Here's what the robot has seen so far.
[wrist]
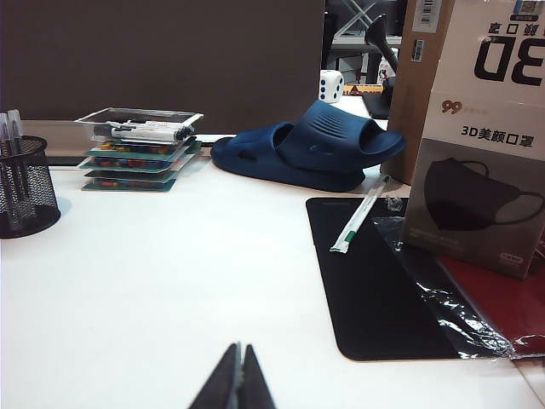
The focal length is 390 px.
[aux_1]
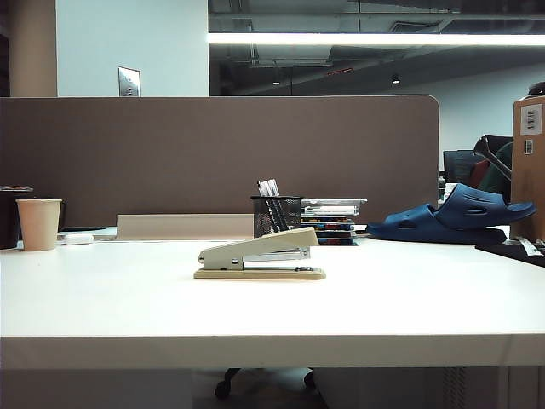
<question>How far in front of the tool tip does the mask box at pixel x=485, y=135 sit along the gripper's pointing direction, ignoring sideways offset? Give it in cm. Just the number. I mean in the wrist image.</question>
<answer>27.1</answer>
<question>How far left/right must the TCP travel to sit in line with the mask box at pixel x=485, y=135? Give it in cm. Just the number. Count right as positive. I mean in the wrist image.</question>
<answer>+18.9</answer>
